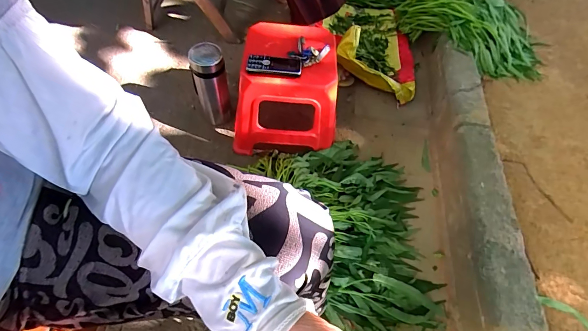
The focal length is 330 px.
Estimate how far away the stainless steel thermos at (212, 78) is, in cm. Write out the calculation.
Opposite edges: (201, 42), (221, 125)
True size across the line of sight: about 22.8 cm
Size in pixels = sqrt((221 - 201)^2 + (125 - 42)^2) = 85 px
Depth = focal length * true size / size in pixels = 330 * 22.8 / 85 = 88.5 cm
